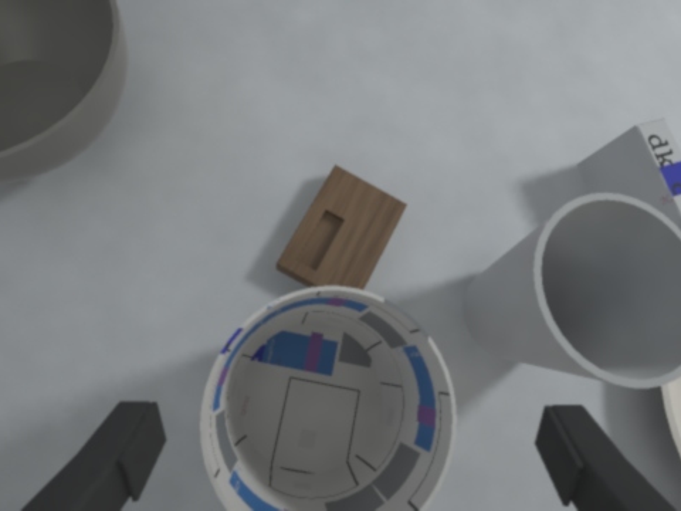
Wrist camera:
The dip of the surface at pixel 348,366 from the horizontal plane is 0°.
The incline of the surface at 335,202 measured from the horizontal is 0°.
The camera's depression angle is 73°.
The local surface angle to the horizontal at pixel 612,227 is 82°.
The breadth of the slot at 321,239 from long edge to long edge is 0.5 inches.
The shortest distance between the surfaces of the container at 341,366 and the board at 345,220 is 0.4 inches.
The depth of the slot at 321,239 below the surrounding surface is 0.2 inches.
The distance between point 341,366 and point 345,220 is 3.0 inches.
